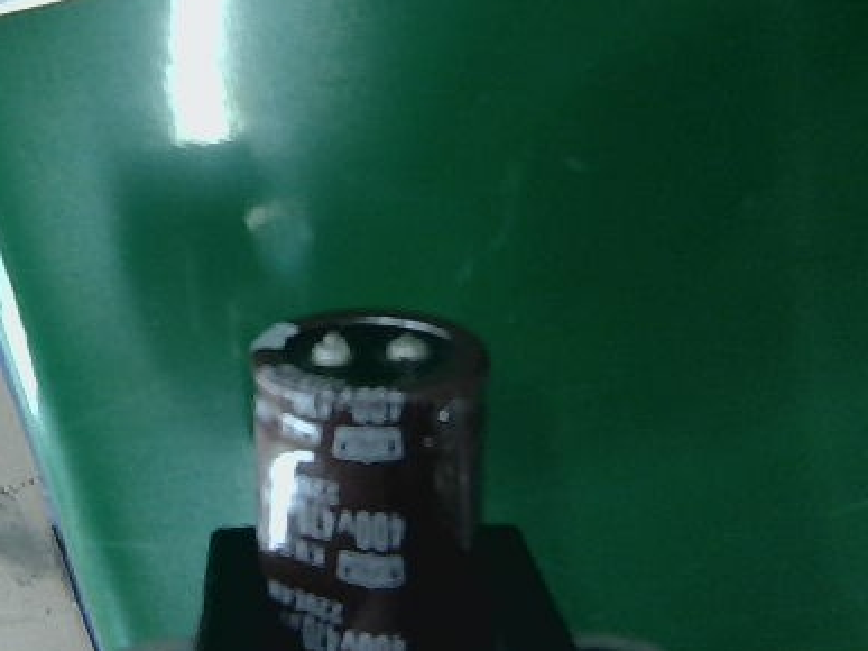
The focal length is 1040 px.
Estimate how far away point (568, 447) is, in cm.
17.8
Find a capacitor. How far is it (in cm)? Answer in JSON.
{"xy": [368, 396], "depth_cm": 12.0}
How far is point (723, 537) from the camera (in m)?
0.180
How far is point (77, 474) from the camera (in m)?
0.185
